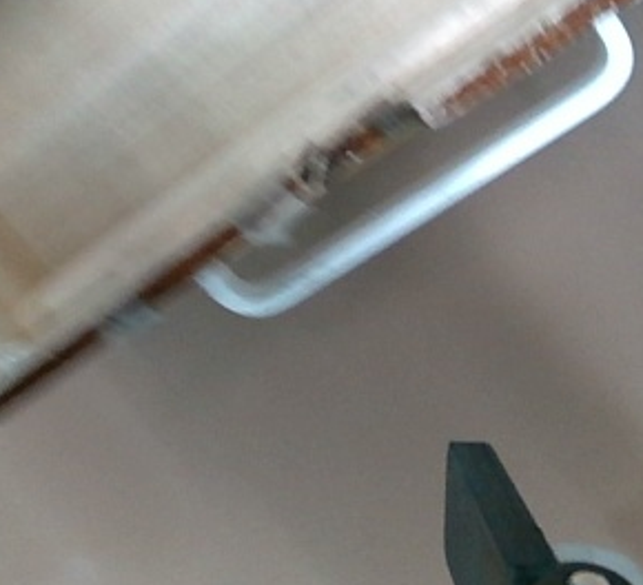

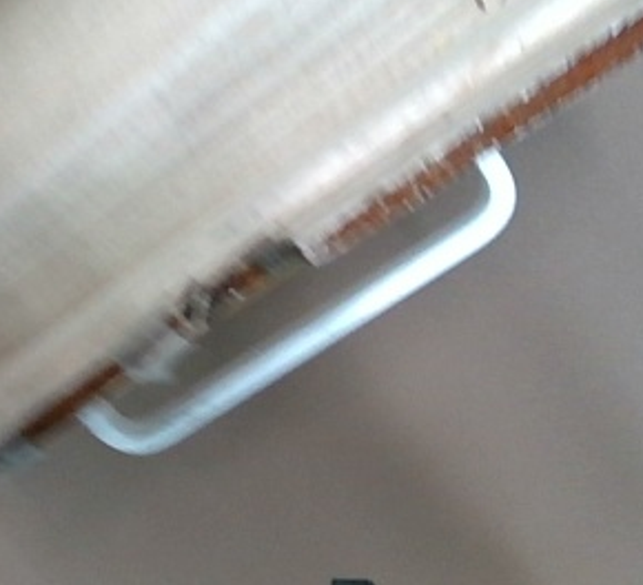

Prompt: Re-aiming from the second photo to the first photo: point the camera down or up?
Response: down

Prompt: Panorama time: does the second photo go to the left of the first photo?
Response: no

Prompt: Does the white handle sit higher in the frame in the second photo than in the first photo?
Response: no

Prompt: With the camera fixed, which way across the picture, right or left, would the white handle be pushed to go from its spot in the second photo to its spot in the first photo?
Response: right

